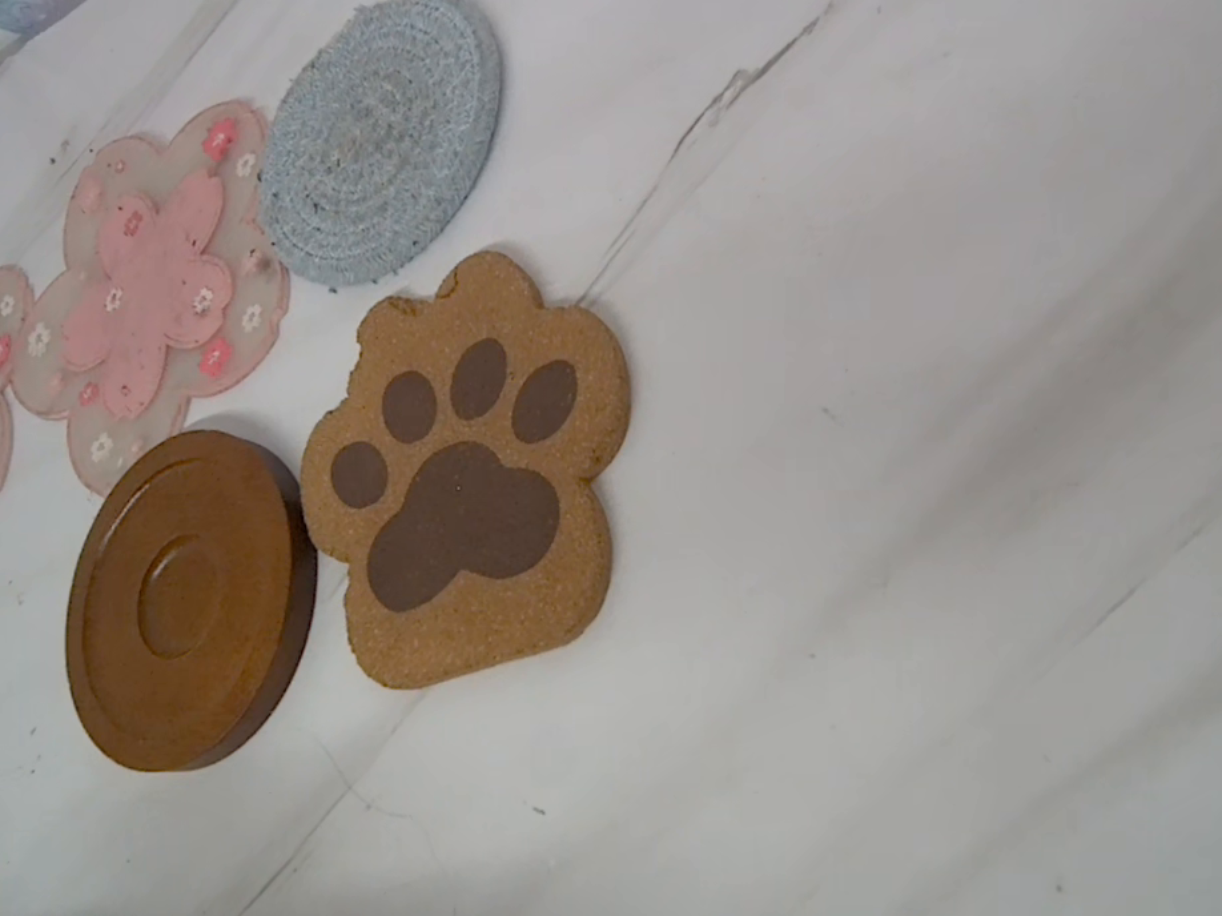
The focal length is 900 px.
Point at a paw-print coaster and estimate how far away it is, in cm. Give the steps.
Pixel: (466, 441)
Endpoints: (424, 302), (528, 654)
Apparent span = √((528 - 424)² + (654 - 302)²) = 367 px
Actual span ≈ 11.3 cm
Distance = focal length · actual span / apparent span = 900 · 11.3 / 367 = 27.7 cm
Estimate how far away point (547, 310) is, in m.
0.269
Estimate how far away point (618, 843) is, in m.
0.229
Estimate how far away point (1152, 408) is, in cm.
19.7
